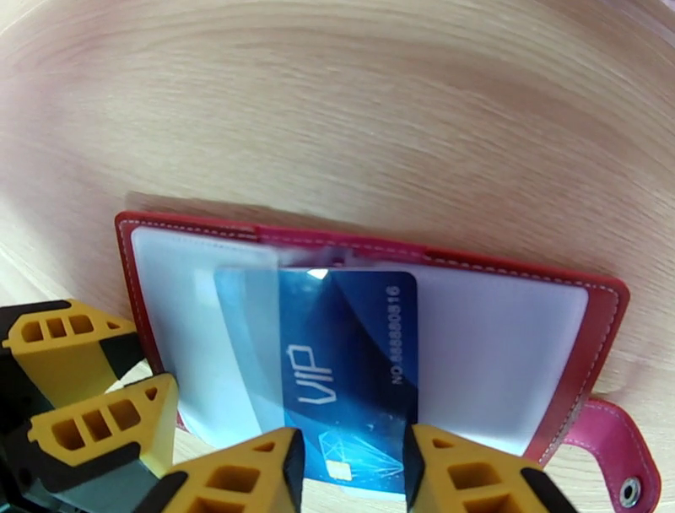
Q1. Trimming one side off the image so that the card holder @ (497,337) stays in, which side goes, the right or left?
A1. left

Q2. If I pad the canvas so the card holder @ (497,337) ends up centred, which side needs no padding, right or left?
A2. left

